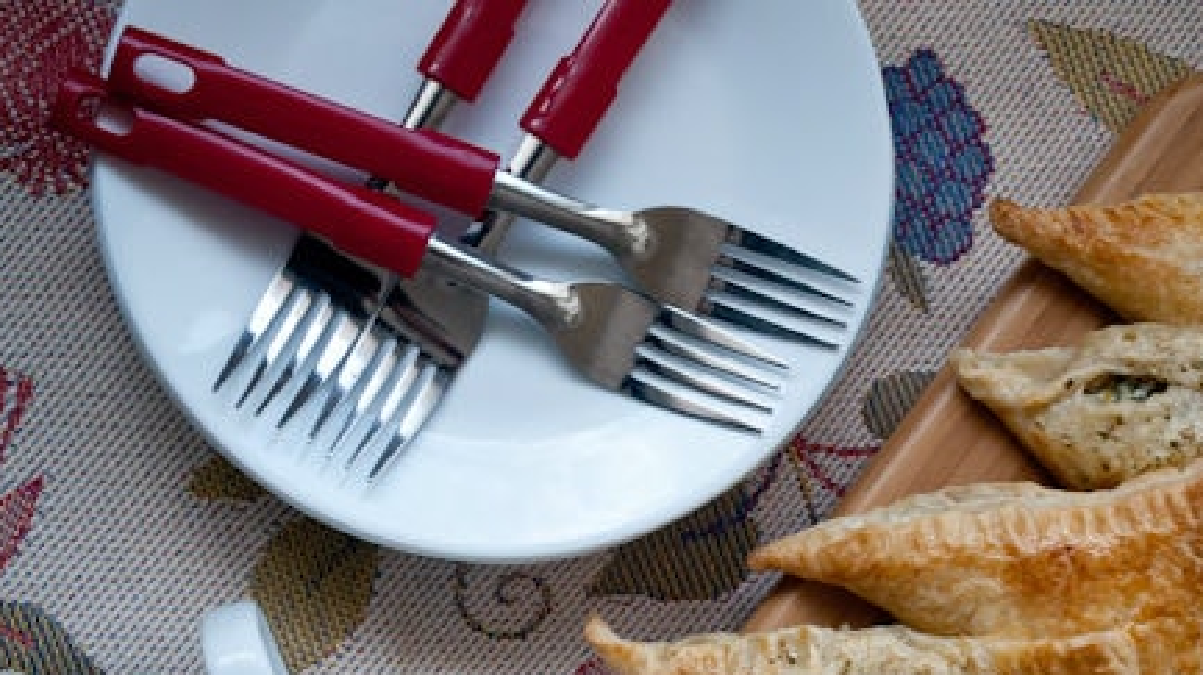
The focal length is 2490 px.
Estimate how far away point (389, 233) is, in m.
0.643
